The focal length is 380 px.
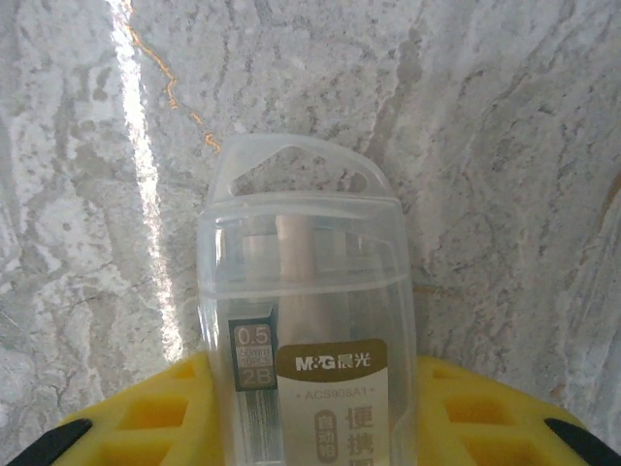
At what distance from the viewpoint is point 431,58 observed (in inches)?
3.16

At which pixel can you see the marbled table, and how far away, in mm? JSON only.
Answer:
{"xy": [505, 146], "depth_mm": 85}

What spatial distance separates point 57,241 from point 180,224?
29 millimetres

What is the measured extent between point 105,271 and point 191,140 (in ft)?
0.124

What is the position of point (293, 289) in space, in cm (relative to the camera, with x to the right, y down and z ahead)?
(-0.4, 1.1, 7.5)

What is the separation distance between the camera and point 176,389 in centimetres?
7.4

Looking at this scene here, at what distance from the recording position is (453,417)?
0.072 metres

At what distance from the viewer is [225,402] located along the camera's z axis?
7.6 centimetres

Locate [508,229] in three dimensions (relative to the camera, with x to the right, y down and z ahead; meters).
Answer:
(0.047, -0.001, 0.089)

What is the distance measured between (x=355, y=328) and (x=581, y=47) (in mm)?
77

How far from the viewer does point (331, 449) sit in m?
0.074

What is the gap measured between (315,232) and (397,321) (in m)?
0.027

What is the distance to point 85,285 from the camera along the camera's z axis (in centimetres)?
9.0

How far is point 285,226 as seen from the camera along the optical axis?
7.6 centimetres

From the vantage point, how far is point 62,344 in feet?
0.307

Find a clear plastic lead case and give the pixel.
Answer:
[306, 320]
